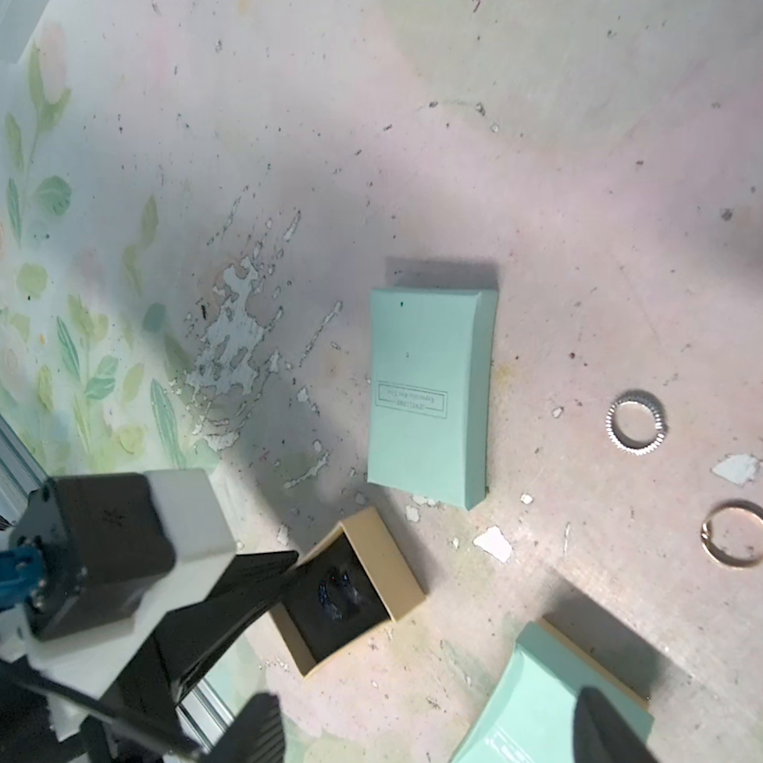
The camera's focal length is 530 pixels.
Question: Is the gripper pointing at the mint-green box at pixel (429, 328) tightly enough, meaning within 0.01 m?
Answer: no

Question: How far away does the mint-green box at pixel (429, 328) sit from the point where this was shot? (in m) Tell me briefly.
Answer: 0.206 m.

